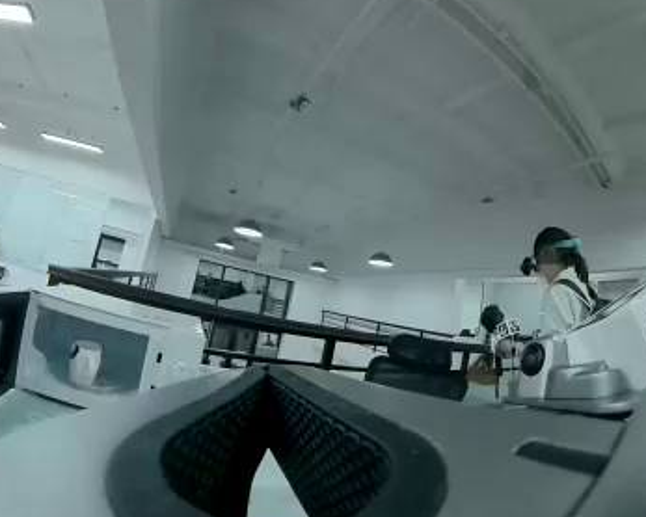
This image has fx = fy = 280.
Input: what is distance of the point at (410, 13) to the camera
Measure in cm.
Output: 194.8 cm.
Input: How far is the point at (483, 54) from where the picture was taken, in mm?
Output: I'd estimate 2245 mm.
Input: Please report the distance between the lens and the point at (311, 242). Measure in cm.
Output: The depth is 668.4 cm.
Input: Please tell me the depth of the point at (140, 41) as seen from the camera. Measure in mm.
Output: I'd say 943 mm.
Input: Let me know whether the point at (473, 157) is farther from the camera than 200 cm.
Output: yes
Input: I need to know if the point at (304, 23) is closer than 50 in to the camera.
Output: no
